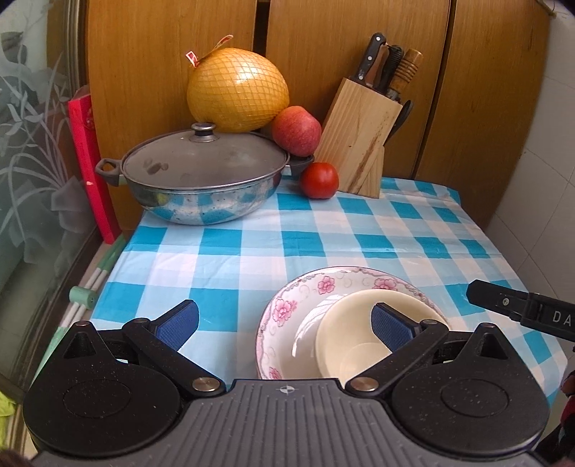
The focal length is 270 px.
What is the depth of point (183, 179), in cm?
30.6
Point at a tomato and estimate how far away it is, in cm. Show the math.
Location: (320, 180)
Opposite edges: (299, 180), (339, 180)
Apparent size = 339 - 299 = 40 px
Actual size ~ 6.9 cm
Depth = focal length * actual size / apparent size = 270 * 6.9 / 40 = 46.6 cm
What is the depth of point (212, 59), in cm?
31.5
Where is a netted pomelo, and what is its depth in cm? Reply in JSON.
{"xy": [237, 97], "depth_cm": 33.8}
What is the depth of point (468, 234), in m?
0.46
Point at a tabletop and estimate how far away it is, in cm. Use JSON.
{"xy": [359, 230], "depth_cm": 41.6}
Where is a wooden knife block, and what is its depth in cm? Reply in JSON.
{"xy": [359, 144], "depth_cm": 45.1}
